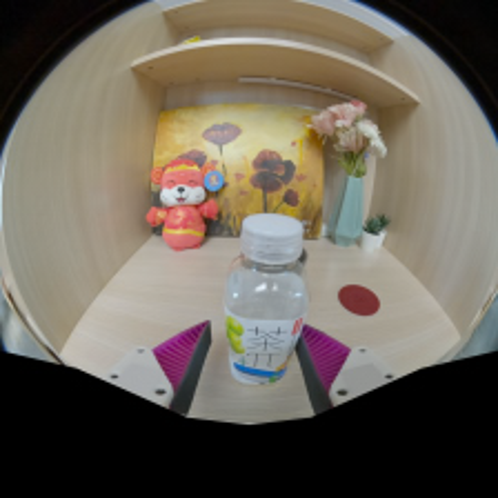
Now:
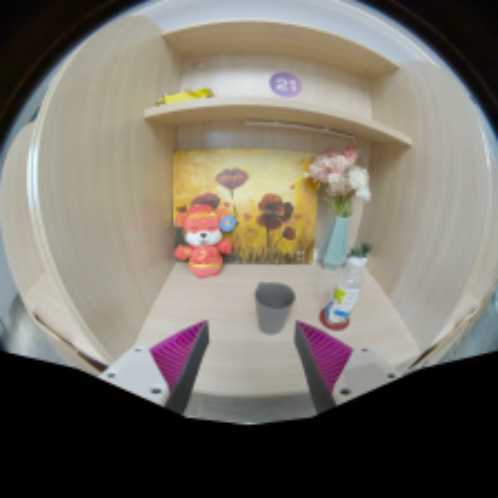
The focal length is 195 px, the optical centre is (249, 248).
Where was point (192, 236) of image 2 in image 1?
[167, 193]
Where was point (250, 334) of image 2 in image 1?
hidden
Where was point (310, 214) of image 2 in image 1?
[315, 176]
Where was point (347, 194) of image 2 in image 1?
[359, 150]
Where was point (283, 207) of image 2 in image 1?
[283, 166]
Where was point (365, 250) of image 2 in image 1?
[383, 222]
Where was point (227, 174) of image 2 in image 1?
[217, 129]
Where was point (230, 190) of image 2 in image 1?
[218, 146]
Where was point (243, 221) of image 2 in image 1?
[233, 181]
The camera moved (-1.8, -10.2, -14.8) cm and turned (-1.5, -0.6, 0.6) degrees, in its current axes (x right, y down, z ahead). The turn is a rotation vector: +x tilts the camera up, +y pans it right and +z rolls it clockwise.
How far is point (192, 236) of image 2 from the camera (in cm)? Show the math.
Match in image 1: (167, 193)
Lens distortion: too large to triangulate
Depth ≈ 55.1 cm
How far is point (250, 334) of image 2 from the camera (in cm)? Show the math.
Match in image 1: hidden, so can't triangulate
Depth ≈ 42.8 cm
